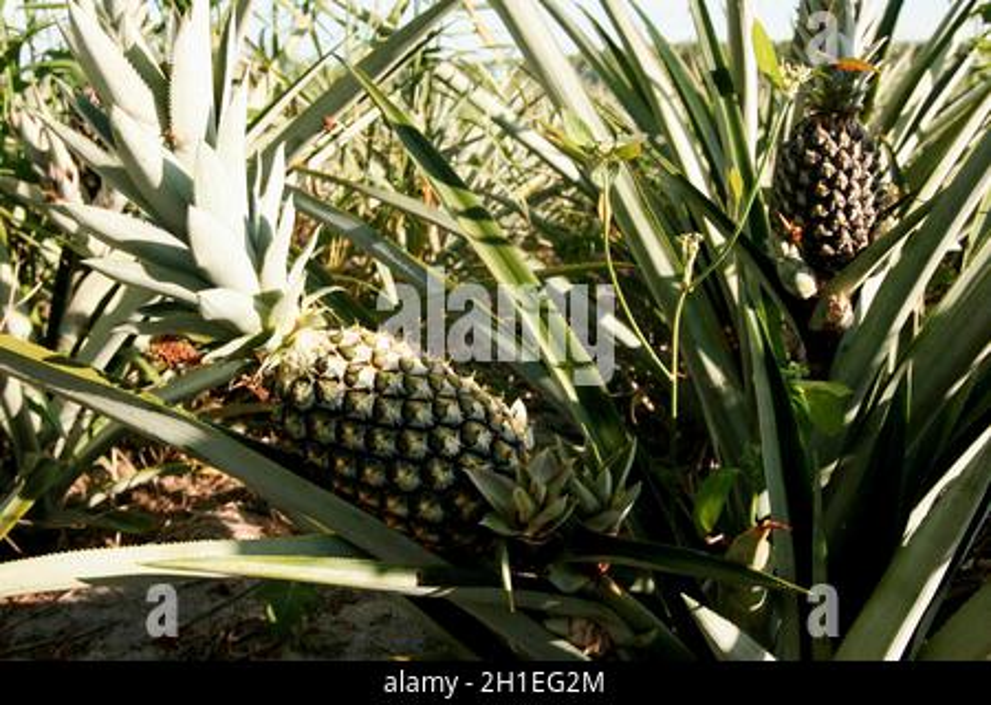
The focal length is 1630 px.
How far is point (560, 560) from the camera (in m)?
1.097
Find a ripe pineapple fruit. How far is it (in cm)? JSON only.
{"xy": [831, 172], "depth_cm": 139.5}
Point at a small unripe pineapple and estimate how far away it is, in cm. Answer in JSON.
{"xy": [395, 432], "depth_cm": 108.4}
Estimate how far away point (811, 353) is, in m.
1.414
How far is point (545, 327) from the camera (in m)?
1.218
